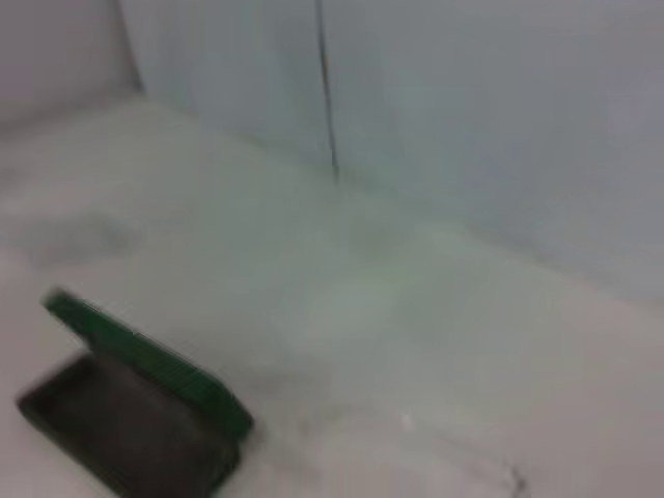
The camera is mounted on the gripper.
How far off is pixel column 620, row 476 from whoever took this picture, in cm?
roughly 37.2 centimeters

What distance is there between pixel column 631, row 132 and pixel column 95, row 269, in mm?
roughly 470 millimeters

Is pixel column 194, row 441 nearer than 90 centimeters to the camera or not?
yes

